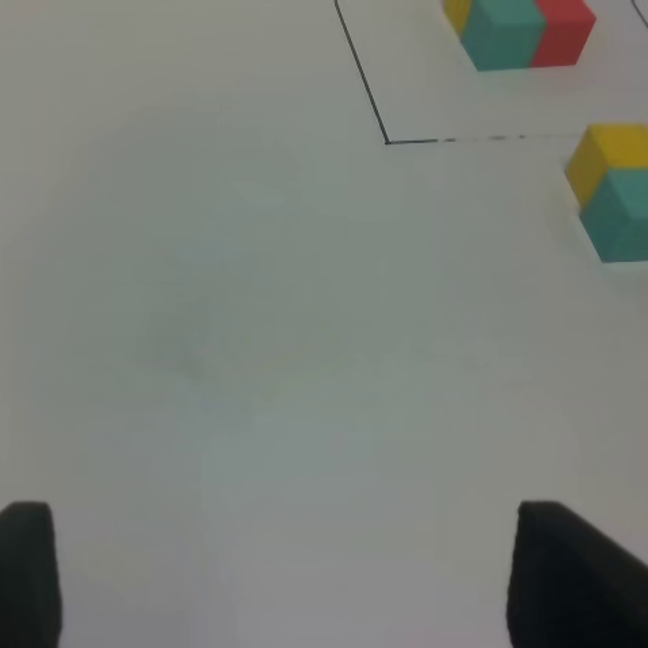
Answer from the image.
<question>how much do we shift the wrist sideways to center the fingers on the teal cube near x=635, y=216</question>
<answer>Looks like 20.1 centimeters right.</answer>
<question>After going 80 centimeters forward, am I still short of the teal cube near x=635, y=216?</question>
<answer>No.</answer>
<question>Is the separation between the yellow block near x=608, y=145 and the tool tip below 73 centimeters?</question>
<answer>Yes.</answer>
